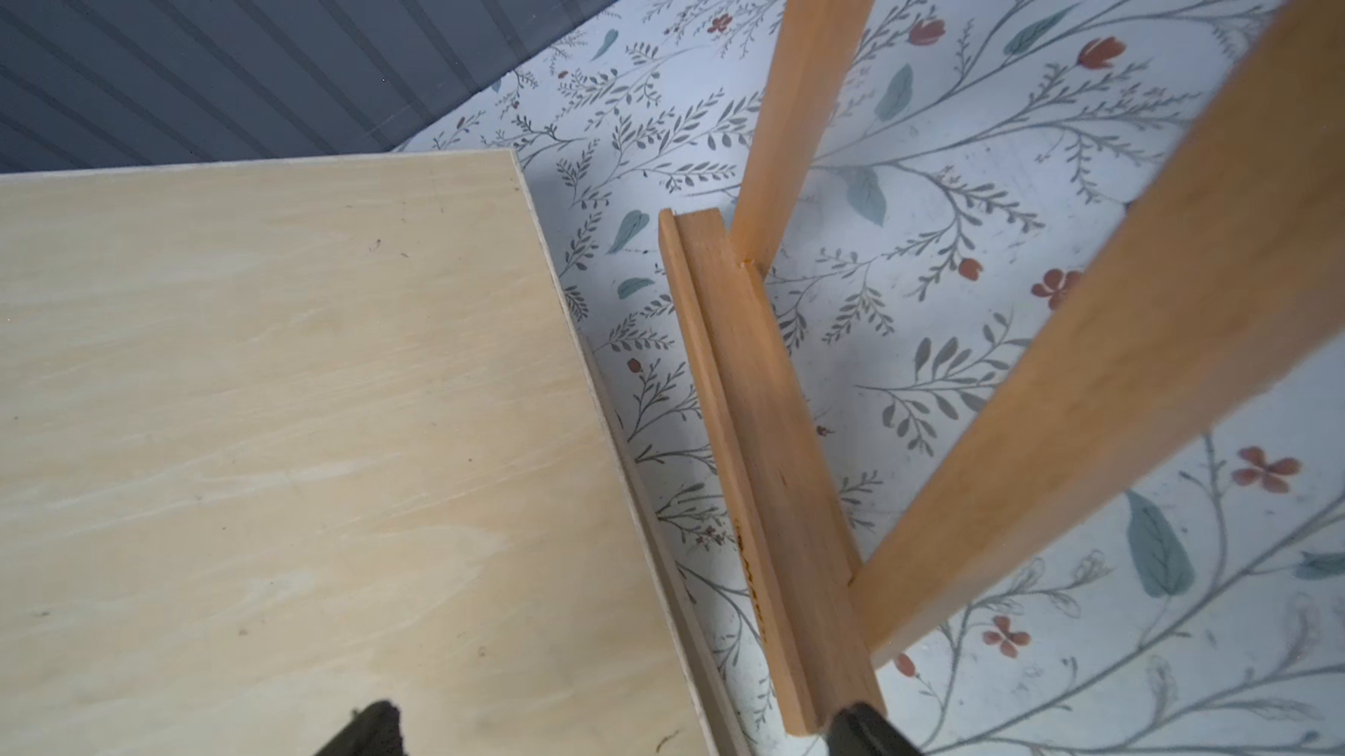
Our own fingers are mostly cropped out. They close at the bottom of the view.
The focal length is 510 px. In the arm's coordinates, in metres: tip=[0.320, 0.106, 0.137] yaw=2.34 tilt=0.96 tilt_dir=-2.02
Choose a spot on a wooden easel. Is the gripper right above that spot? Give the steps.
Wooden easel: pixel (1211, 346)
Spot straight below the gripper: (768, 706)
Error right in the picture ≈ 0.081 m
Error up in the picture ≈ 0.038 m
Picture right, in the arm's axes = (cos(yaw), sin(yaw)) = (cos(2.34), sin(2.34)) = (-0.696, 0.718)
Picture up, in the arm's axes = (-sin(yaw), cos(yaw)) = (-0.718, -0.696)
Move = error right × picture right + error up × picture up = 0.081 × (-0.696, 0.718) + 0.038 × (-0.718, -0.696) = (-0.084, 0.032) m
Goal = tip + move = (0.320, 0.106) + (-0.084, 0.032) = (0.236, 0.138) m
Length of the move = √((-0.084)² + 0.032²) = 0.090 m
Lined up (within 0.02 m)? 0.090 ≥ 0.02, so no
